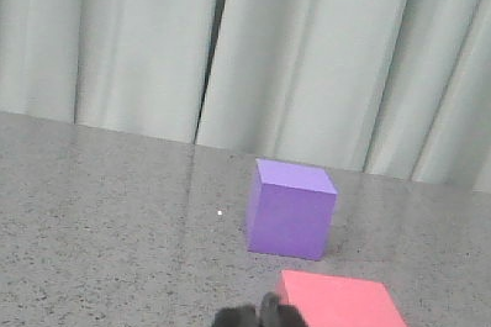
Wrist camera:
The purple cube near (292, 196) width?
6.6 cm
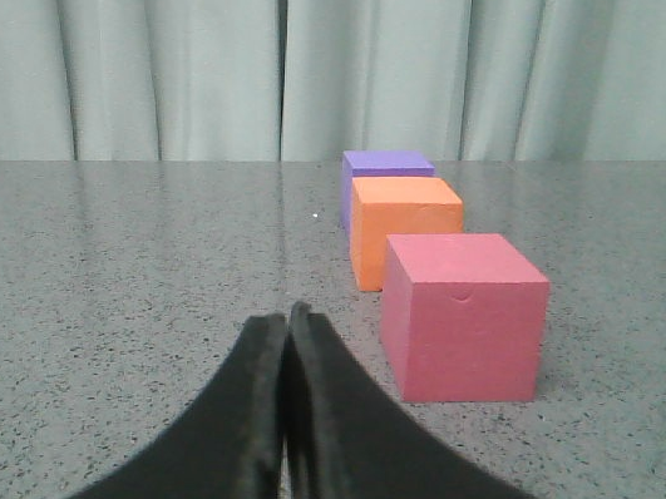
The pink-red cube near (464, 297) width?
8.0 cm
